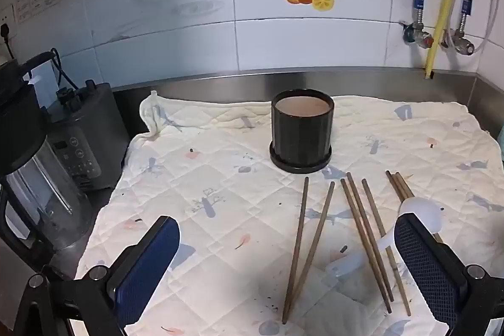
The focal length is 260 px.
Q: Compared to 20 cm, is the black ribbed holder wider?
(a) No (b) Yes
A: a
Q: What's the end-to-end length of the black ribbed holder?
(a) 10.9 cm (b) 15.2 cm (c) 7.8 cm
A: b
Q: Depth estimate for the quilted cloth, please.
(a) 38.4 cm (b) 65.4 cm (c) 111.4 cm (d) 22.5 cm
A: d
